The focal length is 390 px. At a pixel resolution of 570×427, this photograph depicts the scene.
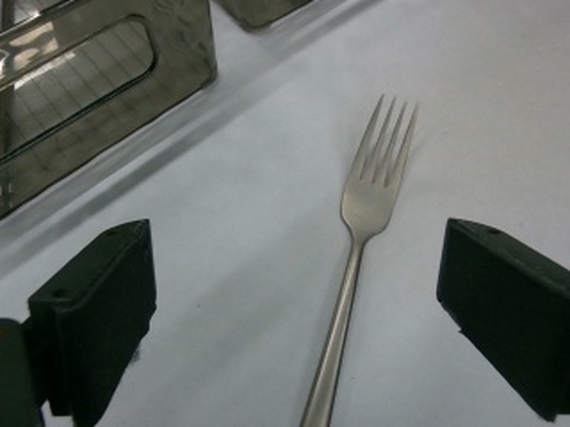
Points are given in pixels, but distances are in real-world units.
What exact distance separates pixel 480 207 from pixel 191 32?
0.15 metres

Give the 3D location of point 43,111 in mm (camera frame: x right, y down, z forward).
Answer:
(-123, -52, 189)

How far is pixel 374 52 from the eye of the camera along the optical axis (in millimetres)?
219

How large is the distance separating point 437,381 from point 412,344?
16 mm

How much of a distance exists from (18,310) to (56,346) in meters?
0.12

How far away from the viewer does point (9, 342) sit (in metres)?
0.06

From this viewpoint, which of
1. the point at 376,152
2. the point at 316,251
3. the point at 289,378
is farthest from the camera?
the point at 376,152

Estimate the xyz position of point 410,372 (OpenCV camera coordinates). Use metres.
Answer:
(0.050, 0.064, 0.156)

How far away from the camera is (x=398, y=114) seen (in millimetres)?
203

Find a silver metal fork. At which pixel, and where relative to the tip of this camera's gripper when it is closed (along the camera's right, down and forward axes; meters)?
(367, 205), offset (0.034, -0.011, 0.068)

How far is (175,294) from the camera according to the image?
0.534 feet

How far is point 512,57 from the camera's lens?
0.22 meters

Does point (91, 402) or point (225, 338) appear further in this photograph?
point (225, 338)

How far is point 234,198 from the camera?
0.595 feet

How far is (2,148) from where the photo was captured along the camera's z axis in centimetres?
17.7

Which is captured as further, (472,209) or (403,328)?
(472,209)

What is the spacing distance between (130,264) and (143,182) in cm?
11.0

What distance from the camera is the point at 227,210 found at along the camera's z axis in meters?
0.18
